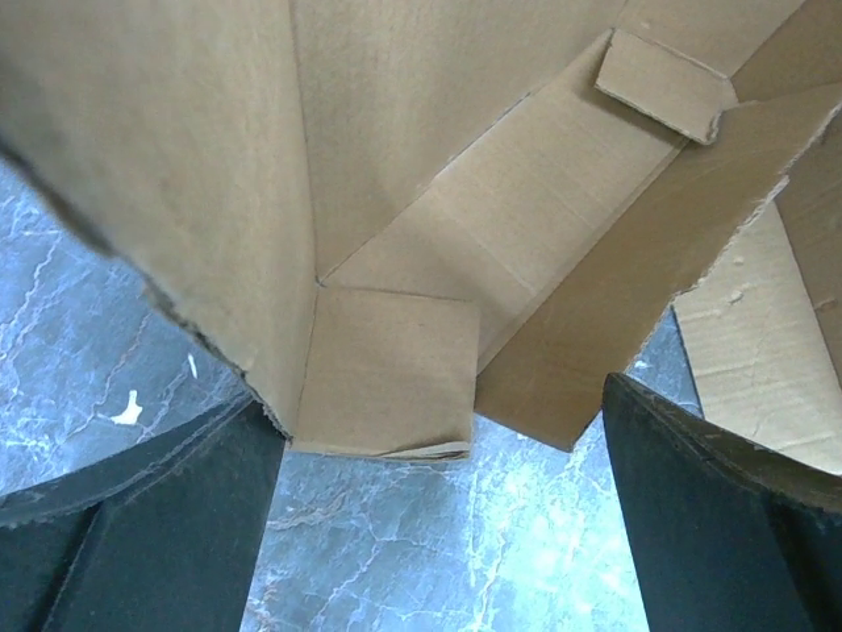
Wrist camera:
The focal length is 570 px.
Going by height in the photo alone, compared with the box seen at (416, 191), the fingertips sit lower.
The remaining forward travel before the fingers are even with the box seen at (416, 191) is 0.081 meters.
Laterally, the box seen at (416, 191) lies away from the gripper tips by 0.010 meters left.
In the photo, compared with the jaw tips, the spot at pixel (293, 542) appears lower.
